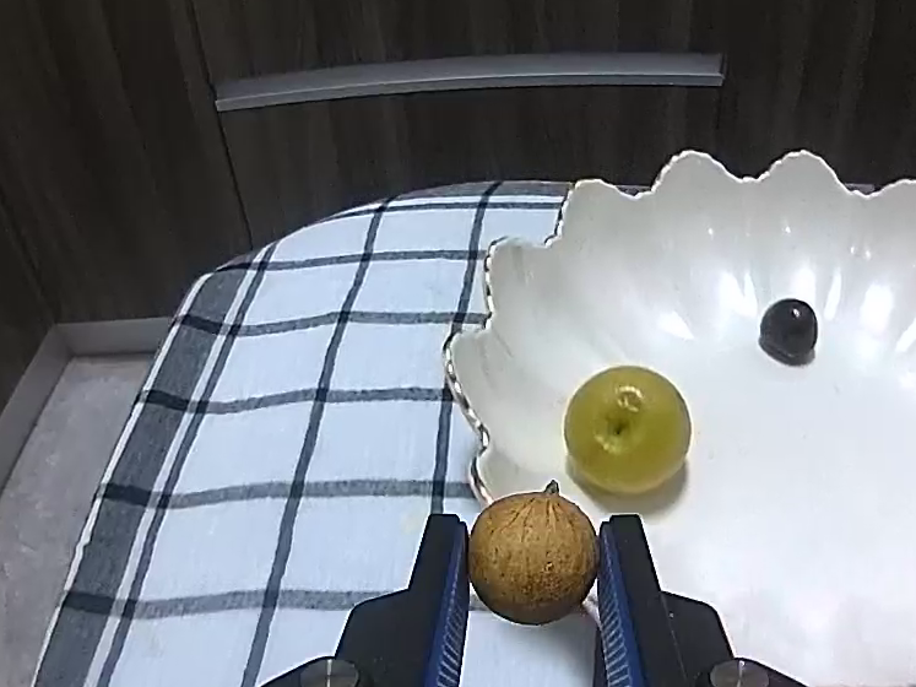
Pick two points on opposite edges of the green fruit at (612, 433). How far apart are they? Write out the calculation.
Real size ≈ 4.7 cm
Edge pixels: (563, 433), (690, 433)
Apparent size = 690 - 563 = 127 px
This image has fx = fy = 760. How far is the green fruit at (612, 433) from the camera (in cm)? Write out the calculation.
Distance from the camera = focal length * real size / apparent size = 760 * 4.7 / 127 = 28.1 cm
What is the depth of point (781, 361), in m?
0.35
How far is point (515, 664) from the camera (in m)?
0.25
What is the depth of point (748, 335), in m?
0.36
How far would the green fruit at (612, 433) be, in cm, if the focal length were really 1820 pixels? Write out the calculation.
Distance from the camera = focal length * real size / apparent size = 1820 * 4.7 / 127 = 67.4 cm
